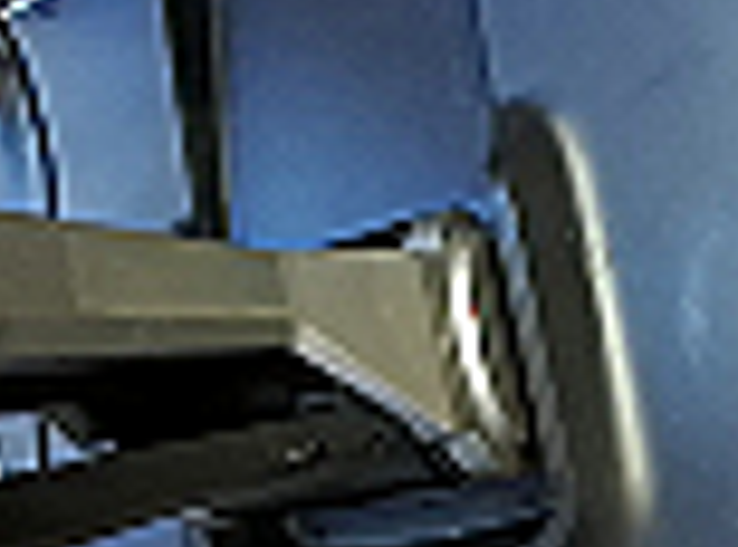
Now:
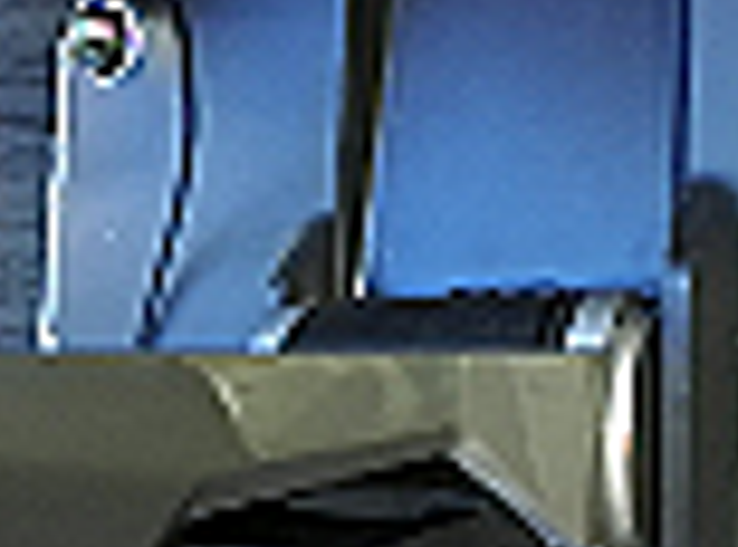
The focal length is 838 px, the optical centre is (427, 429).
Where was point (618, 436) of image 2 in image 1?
[466, 331]
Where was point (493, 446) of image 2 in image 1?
[333, 338]
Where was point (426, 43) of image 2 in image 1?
[249, 47]
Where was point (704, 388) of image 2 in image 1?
[550, 288]
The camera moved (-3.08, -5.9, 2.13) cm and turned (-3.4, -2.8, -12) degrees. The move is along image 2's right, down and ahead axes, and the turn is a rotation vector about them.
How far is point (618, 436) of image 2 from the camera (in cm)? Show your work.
In image 1: (466, 331)
Lens distortion: small
With the camera's turn undone = (466, 331) rotated by (3.4, 2.8, 12) degrees = (532, 295)
Shift in y = 295 - 436 = -141 px
Pixels from centre = 295 - 429 = -134 px
Depth = (focal length * move down - pixels from centre * move ahead) / shift = (838 * (-5.9) - (-134) * 2.13) / (-141) = (-4944.2 - (-285.42)) / (-141) = -4658.78 / (-141) = 33.0 cm
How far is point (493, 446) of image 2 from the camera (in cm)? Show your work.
In image 1: (333, 338)
Lens distortion: small
With the camera's turn undone = (333, 338) rotated by (3.4, 2.8, 12) degrees = (400, 275)
Shift in y = 275 - 446 = -171 px
Pixels from centre = 275 - 429 = -154 px
Depth = (focal length * move down - pixels from centre * move ahead) / shift = (838 * (-5.9) - (-154) * 2.13) / (-171) = (-4944.2 - (-328.02)) / (-171) = -4616.18 / (-171) = 27.0 cm
